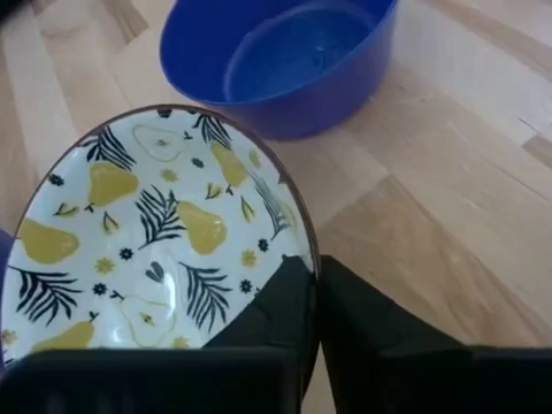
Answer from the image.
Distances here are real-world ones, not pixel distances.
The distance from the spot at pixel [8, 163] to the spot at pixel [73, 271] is 8.2in.
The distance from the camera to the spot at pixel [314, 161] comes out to 7.3in.
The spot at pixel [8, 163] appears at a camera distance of 11.3in.
